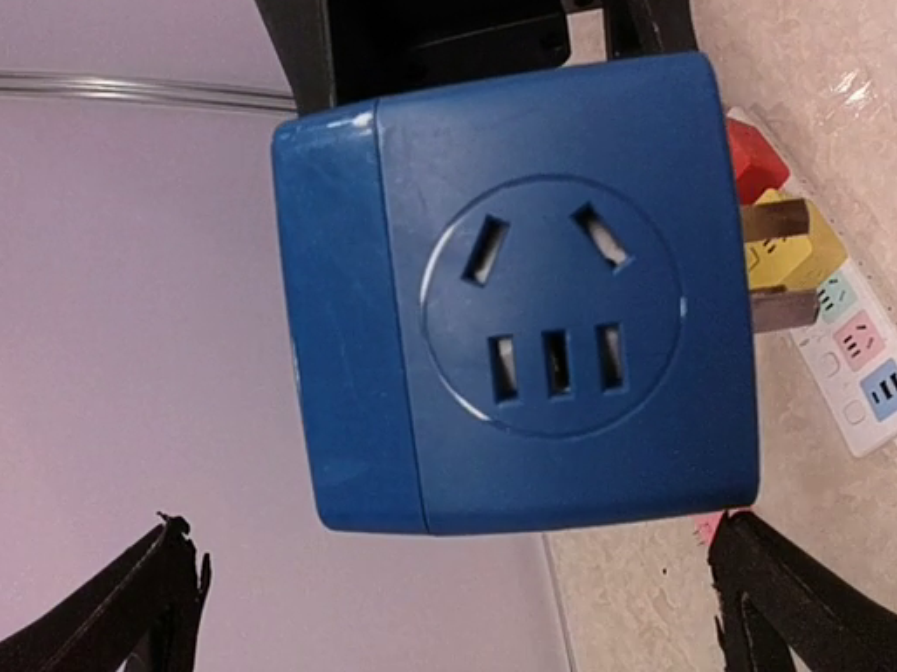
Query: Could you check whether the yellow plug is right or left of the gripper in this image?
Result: right
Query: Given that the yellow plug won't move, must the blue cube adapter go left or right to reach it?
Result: right
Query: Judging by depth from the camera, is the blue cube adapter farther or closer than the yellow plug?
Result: closer
